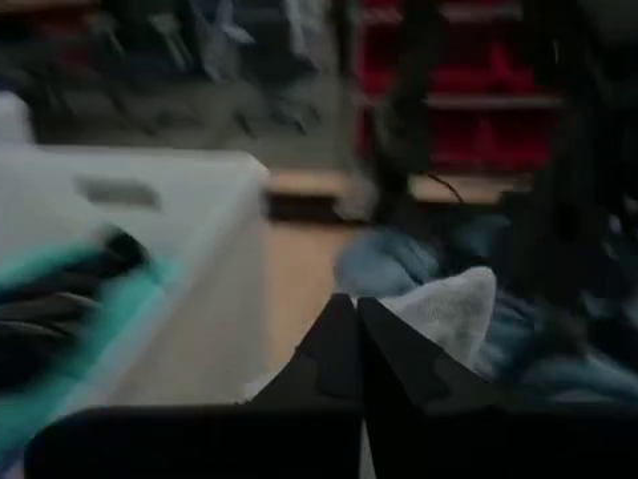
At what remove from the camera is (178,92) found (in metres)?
3.897

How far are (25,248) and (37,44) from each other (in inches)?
152.60

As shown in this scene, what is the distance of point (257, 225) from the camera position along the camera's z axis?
32.1 centimetres

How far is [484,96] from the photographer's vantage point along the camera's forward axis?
72.40 inches

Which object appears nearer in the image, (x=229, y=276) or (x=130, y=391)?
(x=130, y=391)

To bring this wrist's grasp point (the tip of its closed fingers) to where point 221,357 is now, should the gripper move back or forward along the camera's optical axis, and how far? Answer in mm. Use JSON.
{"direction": "forward", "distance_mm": 171}

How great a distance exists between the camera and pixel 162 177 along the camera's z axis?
36.2cm

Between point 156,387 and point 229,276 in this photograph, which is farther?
point 229,276

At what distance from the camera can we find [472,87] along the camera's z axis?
183.9 centimetres

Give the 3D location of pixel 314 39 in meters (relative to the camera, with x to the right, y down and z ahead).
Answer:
(-0.038, -1.642, 3.539)

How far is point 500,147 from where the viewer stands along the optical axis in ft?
6.123

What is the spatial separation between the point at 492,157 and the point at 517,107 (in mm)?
229

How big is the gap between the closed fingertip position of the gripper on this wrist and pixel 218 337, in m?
0.182

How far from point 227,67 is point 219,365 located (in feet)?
12.944

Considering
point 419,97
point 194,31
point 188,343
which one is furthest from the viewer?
point 194,31

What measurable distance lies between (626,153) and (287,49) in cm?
369.6

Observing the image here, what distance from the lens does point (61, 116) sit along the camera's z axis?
12.025 ft

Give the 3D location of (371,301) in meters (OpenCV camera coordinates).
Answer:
(0.013, 0.015, 0.103)

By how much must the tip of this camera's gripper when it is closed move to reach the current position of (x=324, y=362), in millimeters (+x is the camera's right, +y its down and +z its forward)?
(-11, 0, -39)

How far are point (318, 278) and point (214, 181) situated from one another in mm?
242

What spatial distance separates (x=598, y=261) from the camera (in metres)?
0.247

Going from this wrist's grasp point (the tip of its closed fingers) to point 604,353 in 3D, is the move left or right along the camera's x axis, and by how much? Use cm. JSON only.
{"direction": "right", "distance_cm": 16.7}

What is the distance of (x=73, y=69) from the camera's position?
142.28 inches

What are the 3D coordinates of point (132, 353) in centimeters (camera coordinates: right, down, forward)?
(-7.8, 4.8, 18.1)

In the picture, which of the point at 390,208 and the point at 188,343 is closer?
the point at 188,343

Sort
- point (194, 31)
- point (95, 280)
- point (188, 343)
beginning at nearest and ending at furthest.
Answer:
point (188, 343) < point (95, 280) < point (194, 31)

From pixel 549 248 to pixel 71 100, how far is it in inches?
168.09
